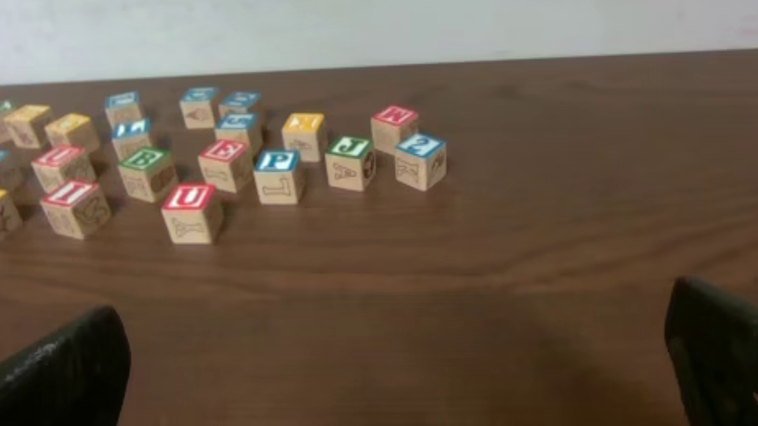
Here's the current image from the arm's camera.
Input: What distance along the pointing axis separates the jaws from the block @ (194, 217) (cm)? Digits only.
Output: 23.6
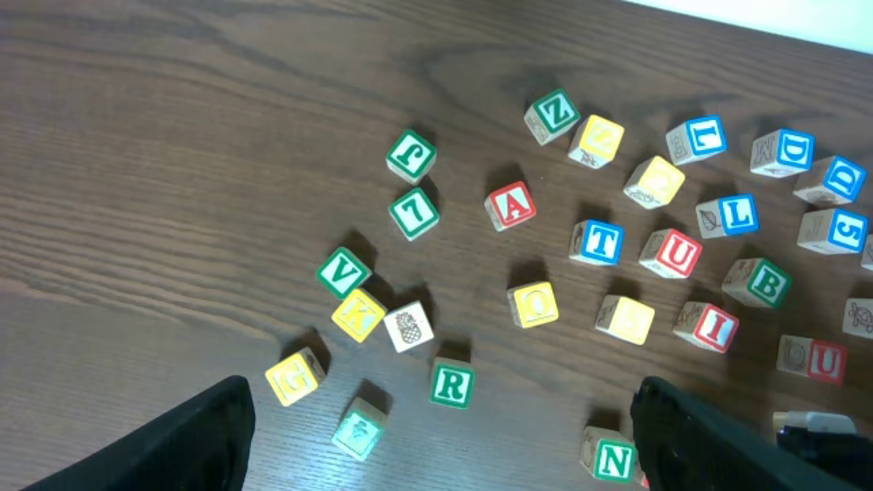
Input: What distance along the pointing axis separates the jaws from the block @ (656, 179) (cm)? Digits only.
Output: 27.2
